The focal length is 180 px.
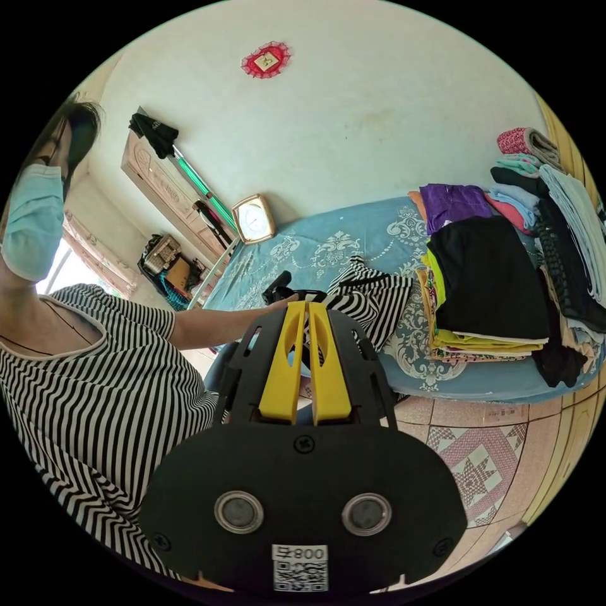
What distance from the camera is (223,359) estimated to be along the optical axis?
865 mm

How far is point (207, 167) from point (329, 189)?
50.83 inches

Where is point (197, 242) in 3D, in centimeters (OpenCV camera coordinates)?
(-184.1, -110.4, 263.0)

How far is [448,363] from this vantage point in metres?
0.461

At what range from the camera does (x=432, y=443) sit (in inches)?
29.36

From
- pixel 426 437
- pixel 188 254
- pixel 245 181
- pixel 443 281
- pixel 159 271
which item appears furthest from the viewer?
pixel 188 254

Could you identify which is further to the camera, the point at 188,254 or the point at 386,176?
the point at 188,254

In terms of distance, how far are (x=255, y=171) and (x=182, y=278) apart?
260.1 centimetres

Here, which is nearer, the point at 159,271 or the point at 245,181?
the point at 245,181

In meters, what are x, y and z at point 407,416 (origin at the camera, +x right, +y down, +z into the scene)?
(0.702, 0.743, 0.939)

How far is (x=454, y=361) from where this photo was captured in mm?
436

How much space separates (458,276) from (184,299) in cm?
392.8

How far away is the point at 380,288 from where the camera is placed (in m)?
0.751

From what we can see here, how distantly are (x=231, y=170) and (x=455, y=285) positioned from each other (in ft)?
6.284

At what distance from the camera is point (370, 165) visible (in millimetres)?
992

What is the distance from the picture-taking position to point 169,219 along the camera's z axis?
2168 mm

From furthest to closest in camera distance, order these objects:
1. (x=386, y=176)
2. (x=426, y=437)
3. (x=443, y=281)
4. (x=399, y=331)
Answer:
(x=386, y=176), (x=426, y=437), (x=399, y=331), (x=443, y=281)

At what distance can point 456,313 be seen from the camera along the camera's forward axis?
0.356 metres

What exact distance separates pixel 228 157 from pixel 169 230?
2064 millimetres

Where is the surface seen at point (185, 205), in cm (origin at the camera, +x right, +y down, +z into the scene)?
(-160.0, -136.5, 184.6)

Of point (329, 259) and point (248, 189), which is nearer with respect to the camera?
point (329, 259)

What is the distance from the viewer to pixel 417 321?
2.000ft

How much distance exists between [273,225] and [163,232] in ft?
8.239
